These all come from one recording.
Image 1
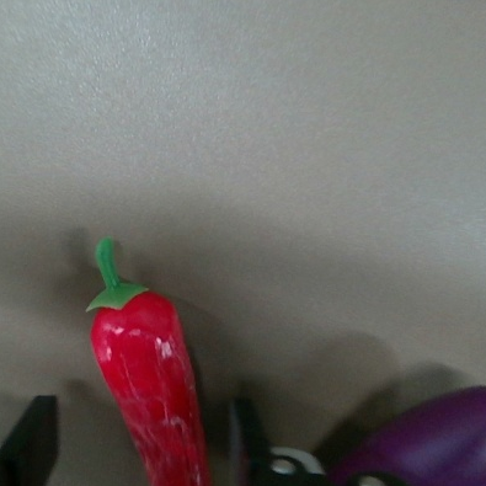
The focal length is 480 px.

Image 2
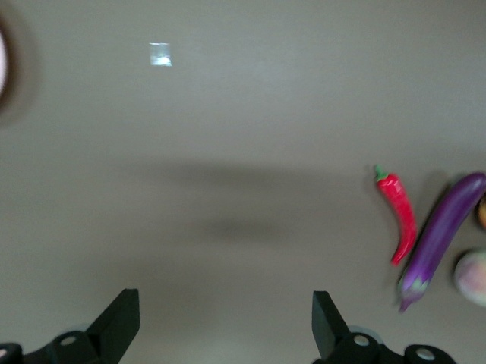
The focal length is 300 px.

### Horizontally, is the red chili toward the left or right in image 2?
right

